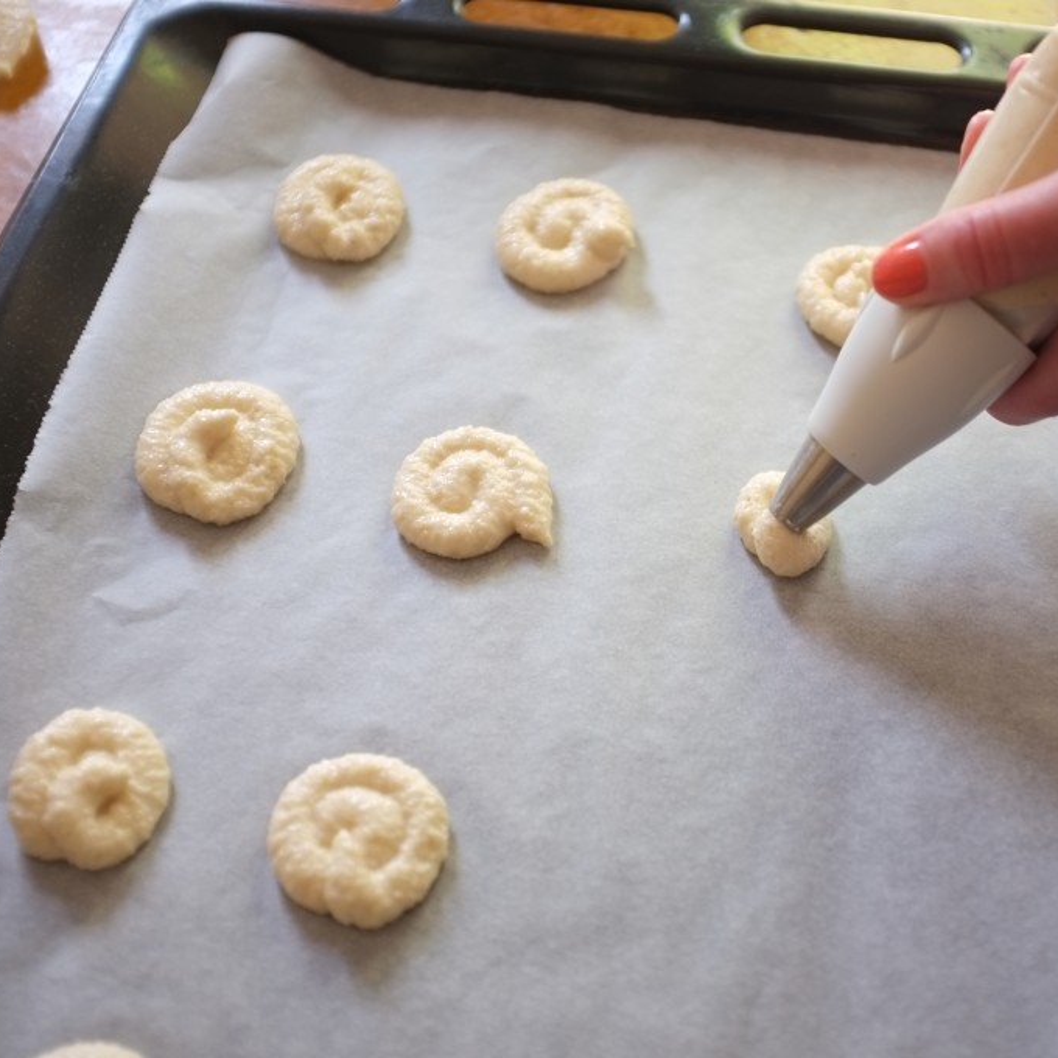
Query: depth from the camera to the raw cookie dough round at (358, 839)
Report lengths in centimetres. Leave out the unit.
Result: 43.8
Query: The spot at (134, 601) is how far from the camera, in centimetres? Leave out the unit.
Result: 47.7
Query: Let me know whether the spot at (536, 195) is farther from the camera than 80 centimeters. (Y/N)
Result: N
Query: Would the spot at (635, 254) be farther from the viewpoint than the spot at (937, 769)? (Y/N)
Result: Y
